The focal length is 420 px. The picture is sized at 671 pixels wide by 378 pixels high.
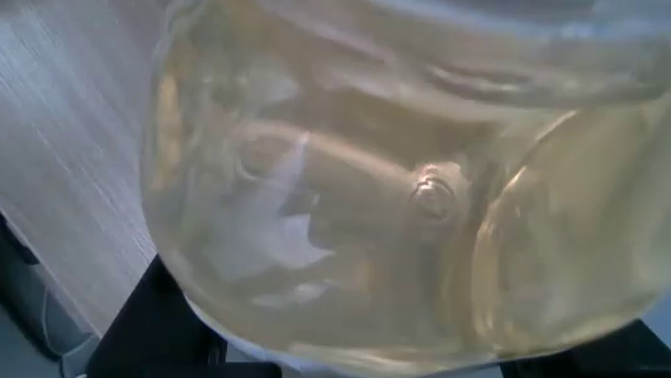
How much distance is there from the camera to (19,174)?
387 millimetres

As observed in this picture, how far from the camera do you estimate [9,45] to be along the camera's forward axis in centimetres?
41.2

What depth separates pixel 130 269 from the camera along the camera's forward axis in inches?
16.01

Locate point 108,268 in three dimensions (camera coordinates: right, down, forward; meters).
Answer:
(-0.226, 0.079, 0.398)

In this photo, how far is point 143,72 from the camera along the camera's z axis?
1.614 ft

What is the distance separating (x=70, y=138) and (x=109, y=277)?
15.5cm

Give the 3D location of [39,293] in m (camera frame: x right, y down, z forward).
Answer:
(-0.697, 0.247, 0.934)

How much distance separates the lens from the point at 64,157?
41.5 cm

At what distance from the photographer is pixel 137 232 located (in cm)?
41.7

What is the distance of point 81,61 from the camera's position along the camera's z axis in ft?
1.481

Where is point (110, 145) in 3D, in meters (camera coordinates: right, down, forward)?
(-0.250, -0.049, 0.446)

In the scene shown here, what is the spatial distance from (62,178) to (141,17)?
236mm

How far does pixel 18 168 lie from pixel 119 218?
106 mm

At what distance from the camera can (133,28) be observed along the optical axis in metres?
0.502

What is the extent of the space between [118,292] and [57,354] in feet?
2.436

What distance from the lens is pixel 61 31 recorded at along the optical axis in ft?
1.464

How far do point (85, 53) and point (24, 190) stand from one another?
0.569 feet
